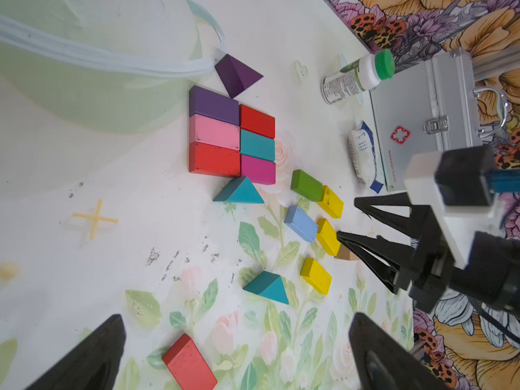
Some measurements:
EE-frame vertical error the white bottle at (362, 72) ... 9.0 cm up
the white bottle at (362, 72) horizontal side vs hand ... right
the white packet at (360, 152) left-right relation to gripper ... right
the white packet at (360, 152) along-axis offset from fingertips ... 37.8 cm
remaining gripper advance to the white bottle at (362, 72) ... 35.2 cm
